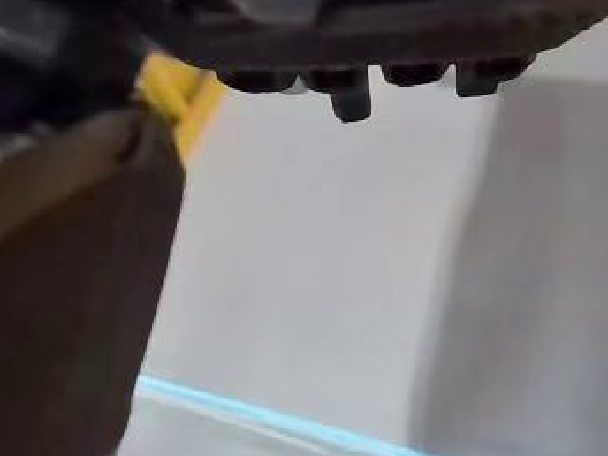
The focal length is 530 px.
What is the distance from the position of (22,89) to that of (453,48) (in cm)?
4.8

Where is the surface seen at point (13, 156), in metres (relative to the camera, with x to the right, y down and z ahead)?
(-0.026, -0.006, 0.050)

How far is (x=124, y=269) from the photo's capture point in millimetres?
71

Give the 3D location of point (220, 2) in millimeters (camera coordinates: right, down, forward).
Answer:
(-9, -25, 58)

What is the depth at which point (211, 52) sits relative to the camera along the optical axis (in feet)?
0.207

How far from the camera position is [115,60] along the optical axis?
60mm

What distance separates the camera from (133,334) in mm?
78

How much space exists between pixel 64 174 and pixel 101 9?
19mm

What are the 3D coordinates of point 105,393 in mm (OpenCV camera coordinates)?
(-27, 23, 78)

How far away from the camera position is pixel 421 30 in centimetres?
5.9

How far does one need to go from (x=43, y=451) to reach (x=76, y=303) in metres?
0.020

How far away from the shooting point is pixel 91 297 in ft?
0.222

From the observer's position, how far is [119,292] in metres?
0.072

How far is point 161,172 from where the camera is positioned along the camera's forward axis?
0.231ft

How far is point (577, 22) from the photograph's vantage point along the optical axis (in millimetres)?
59
